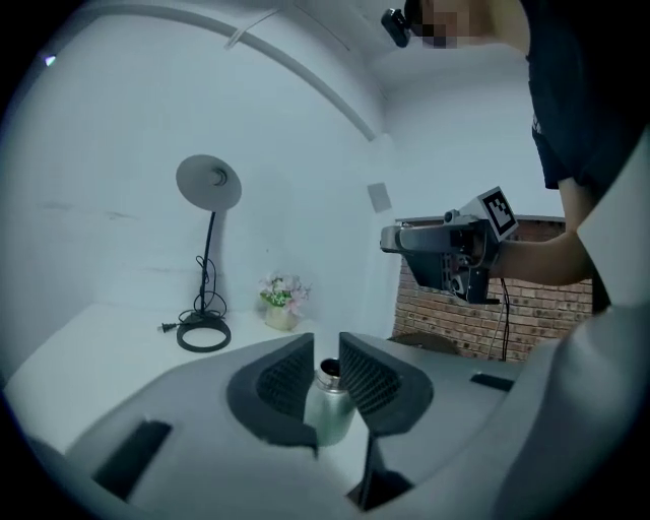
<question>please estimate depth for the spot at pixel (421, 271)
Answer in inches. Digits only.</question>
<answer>9</answer>
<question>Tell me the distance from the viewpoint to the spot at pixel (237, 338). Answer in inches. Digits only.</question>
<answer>14</answer>
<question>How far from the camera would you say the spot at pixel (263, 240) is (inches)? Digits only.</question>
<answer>23</answer>
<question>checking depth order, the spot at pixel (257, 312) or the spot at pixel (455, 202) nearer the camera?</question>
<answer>spot at pixel (257, 312)</answer>
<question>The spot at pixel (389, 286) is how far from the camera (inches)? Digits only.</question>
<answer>43</answer>
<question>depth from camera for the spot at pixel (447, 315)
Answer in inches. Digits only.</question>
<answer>35</answer>
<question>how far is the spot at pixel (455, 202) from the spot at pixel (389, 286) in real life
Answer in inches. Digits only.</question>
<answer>29</answer>
